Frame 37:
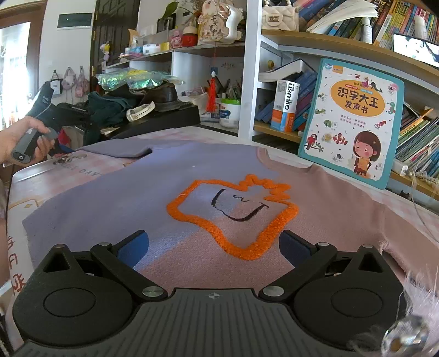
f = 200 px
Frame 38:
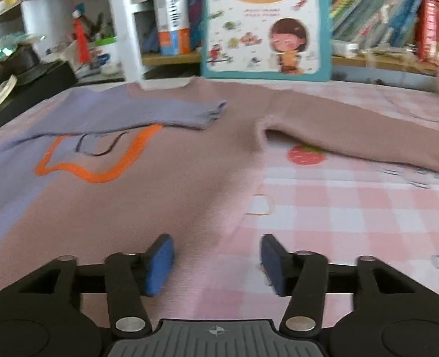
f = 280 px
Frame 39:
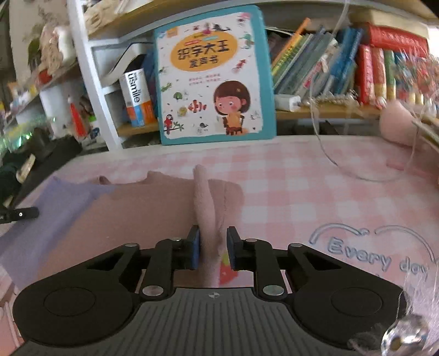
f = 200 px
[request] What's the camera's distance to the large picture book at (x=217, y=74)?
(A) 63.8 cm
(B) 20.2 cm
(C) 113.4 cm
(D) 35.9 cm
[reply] D
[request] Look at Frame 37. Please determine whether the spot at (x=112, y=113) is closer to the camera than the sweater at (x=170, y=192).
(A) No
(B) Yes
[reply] A
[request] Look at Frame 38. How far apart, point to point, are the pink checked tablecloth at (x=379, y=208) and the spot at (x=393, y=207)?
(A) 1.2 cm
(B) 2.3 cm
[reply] A
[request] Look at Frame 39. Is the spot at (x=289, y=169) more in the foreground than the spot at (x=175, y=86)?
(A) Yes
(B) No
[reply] A
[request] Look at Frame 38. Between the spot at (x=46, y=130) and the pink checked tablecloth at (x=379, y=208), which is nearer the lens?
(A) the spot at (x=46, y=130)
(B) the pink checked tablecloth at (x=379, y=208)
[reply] B
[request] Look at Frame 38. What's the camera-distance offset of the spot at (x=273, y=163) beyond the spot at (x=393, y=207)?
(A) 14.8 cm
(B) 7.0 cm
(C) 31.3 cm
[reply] B
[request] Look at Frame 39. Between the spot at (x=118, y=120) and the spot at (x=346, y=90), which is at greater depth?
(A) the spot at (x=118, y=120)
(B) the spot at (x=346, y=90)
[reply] A
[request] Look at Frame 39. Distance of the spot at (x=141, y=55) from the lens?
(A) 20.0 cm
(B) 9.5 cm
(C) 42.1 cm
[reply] C
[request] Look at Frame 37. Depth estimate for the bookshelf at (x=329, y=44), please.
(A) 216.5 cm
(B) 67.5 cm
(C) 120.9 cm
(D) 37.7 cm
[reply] D
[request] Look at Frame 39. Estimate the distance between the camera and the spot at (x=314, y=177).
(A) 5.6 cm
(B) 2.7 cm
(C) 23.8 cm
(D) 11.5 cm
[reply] C
